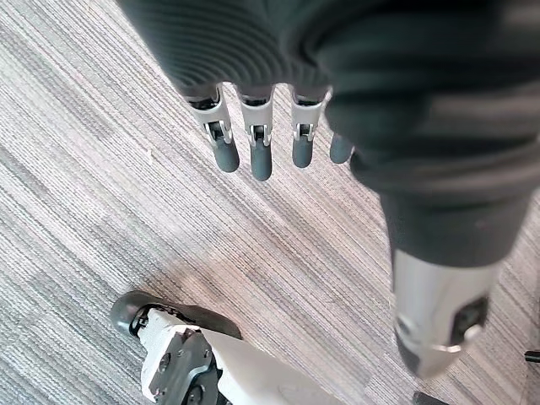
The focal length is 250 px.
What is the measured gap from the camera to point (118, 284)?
15.25 inches

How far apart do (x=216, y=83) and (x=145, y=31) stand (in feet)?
0.102

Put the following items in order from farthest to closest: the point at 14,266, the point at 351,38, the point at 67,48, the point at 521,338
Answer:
the point at 521,338, the point at 67,48, the point at 14,266, the point at 351,38

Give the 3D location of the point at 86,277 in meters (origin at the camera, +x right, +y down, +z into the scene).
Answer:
(-0.284, 0.098, 0.379)

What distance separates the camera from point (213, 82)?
0.090 metres

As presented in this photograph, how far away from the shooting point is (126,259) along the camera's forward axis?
395 millimetres

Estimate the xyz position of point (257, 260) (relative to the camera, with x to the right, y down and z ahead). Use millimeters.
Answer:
(-37, 87, 451)

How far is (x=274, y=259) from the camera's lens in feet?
1.509

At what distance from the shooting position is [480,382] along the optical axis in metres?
0.545

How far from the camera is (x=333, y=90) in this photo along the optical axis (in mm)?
62

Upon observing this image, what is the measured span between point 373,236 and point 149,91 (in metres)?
0.507

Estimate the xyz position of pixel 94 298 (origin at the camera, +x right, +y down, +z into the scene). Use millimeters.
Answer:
(-271, 128, 378)

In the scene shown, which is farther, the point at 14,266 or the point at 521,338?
the point at 521,338

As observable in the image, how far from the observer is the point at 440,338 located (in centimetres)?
7.1

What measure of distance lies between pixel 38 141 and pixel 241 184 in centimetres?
31.6

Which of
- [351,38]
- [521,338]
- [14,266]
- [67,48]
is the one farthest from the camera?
[521,338]

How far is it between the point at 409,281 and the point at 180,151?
448 mm

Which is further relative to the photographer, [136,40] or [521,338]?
[521,338]

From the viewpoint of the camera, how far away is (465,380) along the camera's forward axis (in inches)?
21.00

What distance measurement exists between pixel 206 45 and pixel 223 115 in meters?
0.068

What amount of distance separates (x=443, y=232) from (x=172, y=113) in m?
0.492

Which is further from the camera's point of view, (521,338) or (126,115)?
(521,338)

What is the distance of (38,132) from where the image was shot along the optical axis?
39.2 cm
